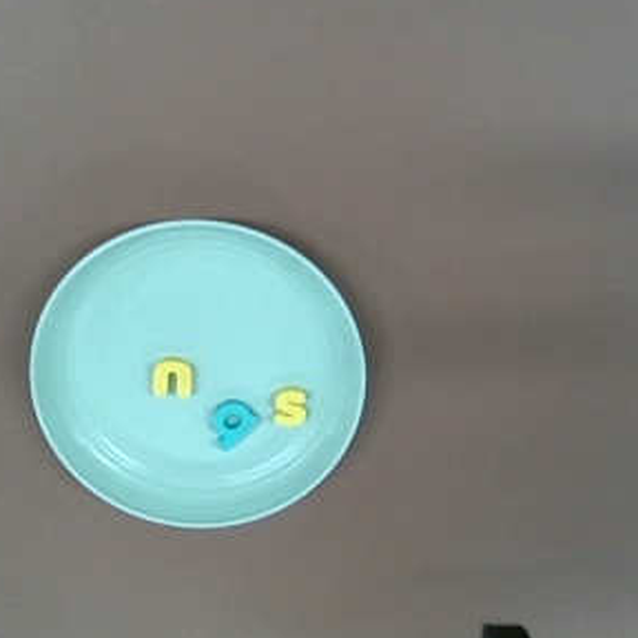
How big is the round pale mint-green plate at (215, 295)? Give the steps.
True size ≈ 19.6 cm
Edge pixels: (32, 373), (364, 373)
Apparent size = 364 - 32 = 332 px
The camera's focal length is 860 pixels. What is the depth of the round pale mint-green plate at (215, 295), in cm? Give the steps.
Depth = focal length · true size / apparent size = 860 · 19.6 / 332 = 50.8 cm
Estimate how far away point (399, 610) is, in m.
0.596
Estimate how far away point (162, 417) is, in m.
0.537
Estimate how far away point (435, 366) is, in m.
0.532
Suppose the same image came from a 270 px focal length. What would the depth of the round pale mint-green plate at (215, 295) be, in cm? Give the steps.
Depth = focal length · true size / apparent size = 270 · 19.6 / 332 = 15.9 cm
